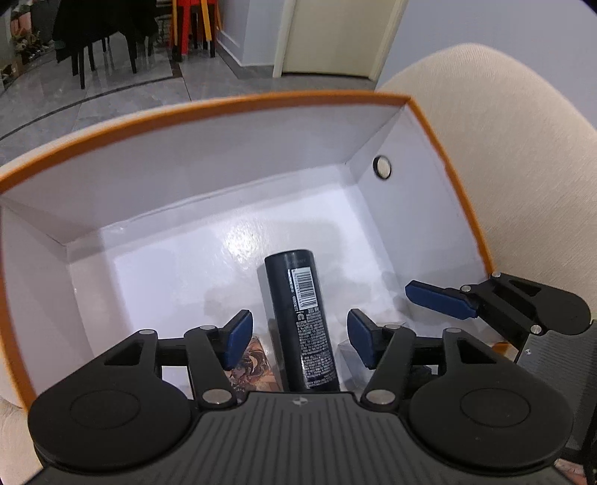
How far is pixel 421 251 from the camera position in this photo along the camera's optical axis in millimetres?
246

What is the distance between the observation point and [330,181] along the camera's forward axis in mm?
270

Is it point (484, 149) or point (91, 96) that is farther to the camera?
point (91, 96)

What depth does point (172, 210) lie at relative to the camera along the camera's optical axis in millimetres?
198

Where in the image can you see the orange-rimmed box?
(209, 112)

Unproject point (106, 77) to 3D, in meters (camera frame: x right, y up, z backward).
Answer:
(-1.339, 1.164, -1.271)

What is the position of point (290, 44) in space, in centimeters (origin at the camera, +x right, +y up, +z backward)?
(-8.4, 126.0, -138.9)

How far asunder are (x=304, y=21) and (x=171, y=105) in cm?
93.6

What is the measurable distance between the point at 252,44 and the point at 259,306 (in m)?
1.67

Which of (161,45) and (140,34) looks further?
(161,45)

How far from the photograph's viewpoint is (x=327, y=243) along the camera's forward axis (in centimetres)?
26.1

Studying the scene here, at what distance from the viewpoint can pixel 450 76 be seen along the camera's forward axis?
28.8 cm

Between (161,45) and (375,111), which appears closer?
(375,111)

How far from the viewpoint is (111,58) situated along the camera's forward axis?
148.0cm

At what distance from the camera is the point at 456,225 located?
20.6 cm

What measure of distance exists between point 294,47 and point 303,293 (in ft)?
5.84

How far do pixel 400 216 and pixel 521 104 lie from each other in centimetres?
22.4

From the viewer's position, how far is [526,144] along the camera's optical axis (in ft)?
0.75
